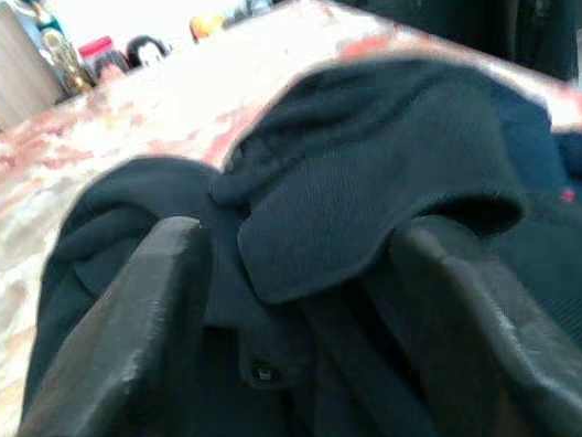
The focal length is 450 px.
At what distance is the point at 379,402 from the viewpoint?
0.118 metres

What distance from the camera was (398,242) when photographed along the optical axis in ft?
0.308

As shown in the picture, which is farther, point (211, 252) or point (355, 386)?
point (355, 386)

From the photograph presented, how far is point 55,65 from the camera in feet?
3.806

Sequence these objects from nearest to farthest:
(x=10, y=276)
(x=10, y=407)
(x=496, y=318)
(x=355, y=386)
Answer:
1. (x=496, y=318)
2. (x=355, y=386)
3. (x=10, y=407)
4. (x=10, y=276)

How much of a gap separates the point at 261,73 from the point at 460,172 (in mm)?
511

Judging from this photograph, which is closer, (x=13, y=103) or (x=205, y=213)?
(x=205, y=213)

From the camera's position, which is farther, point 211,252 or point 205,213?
point 205,213

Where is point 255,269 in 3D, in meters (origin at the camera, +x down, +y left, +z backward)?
(0.015, 0.010, -0.131)

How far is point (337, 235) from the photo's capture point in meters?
0.117

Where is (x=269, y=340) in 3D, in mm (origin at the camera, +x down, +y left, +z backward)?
(35, 6, -129)

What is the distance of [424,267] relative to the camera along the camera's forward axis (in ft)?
0.276

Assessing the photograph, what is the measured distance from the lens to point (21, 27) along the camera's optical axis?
1135 mm

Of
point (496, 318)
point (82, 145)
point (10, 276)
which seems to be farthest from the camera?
point (82, 145)

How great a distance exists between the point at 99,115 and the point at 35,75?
570 mm

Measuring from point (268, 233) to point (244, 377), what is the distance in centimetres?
4.9

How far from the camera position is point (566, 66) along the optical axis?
0.932 metres

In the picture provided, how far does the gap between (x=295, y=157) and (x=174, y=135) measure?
0.393 m

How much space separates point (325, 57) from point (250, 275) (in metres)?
0.472

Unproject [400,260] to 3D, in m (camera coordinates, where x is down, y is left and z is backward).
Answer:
(0.009, -0.023, -0.093)

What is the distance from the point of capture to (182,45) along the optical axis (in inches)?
48.94

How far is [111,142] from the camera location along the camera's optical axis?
21.86 inches
